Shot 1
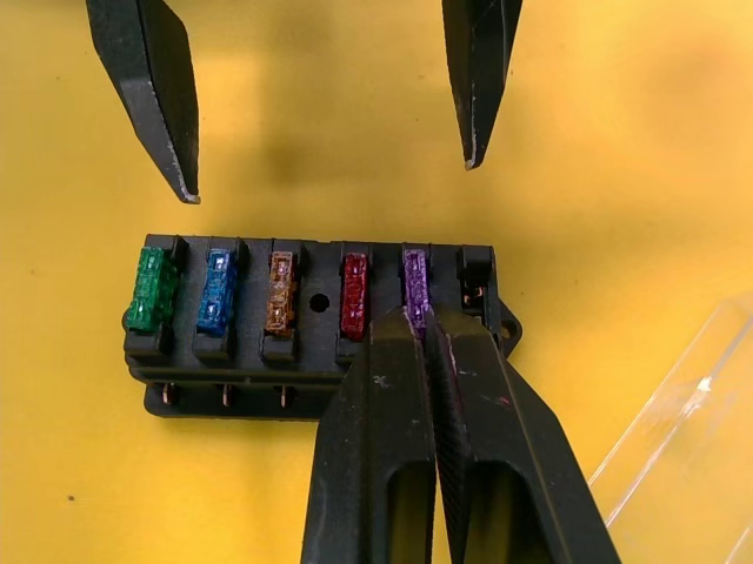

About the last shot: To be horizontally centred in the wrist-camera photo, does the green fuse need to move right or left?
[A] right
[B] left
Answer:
[A] right
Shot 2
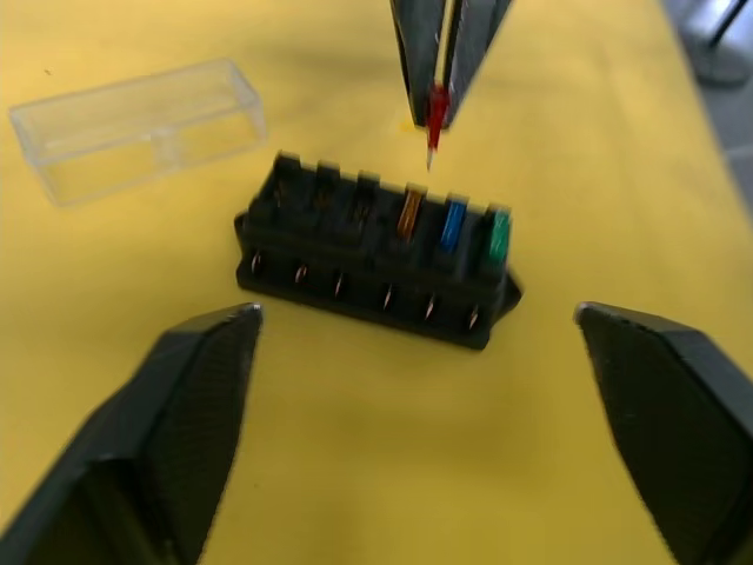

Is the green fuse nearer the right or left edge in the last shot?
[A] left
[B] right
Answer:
[B] right
